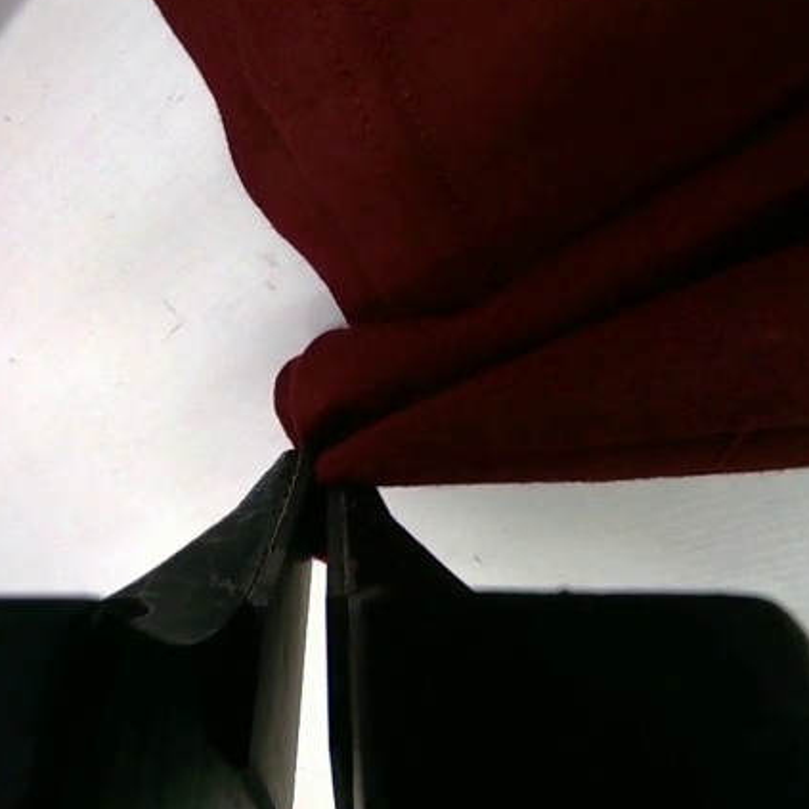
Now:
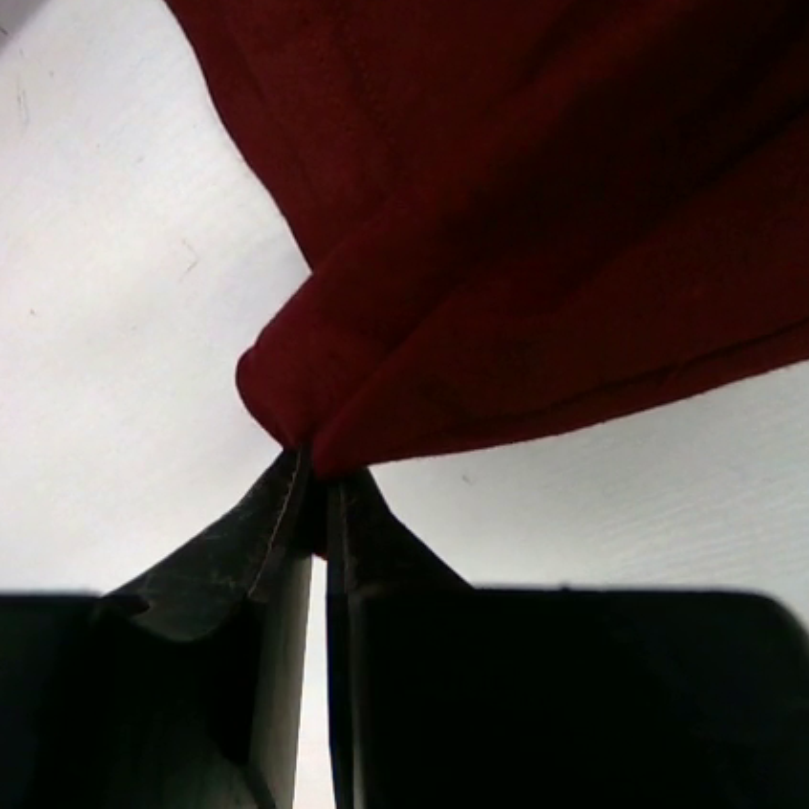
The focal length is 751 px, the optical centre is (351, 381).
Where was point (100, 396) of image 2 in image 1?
[90, 445]
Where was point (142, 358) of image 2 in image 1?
[130, 413]
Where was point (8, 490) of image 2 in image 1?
[7, 522]
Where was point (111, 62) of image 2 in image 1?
[71, 109]
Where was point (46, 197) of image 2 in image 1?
[15, 248]
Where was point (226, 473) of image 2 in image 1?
hidden
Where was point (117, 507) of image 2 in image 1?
[116, 548]
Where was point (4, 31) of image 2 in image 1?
out of view
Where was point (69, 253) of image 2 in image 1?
[45, 305]
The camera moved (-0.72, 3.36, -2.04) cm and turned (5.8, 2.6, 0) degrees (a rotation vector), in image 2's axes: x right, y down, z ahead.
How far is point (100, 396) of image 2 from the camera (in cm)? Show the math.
Match in image 1: (90, 445)
Lens distortion: small
Corrected for the turn = (90, 445) rotated by (-5.8, -2.6, 0) degrees = (47, 524)
Parallax in y = 524 - 396 = 128 px
Pixels from centre = 524 - 381 = 143 px
Depth = (focal length * move down - pixels from centre * move ahead) / parallax = (751 * 3.36 - 143 * (-2.04)) / 128 = (2523.36 - (-291.72)) / 128 = 2815.08 / 128 = 22.0 cm
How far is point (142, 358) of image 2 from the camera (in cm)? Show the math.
Match in image 1: (130, 413)
Lens distortion: small
Corrected for the turn = (130, 413) rotated by (-5.8, -2.6, 0) degrees = (90, 491)
Parallax in y = 491 - 358 = 133 px
Pixels from centre = 491 - 381 = 110 px
Depth = (focal length * move down - pixels from centre * move ahead) / parallax = (751 * 3.36 - 110 * (-2.04)) / 133 = (2523.36 - (-224.4)) / 133 = 2747.76 / 133 = 20.7 cm
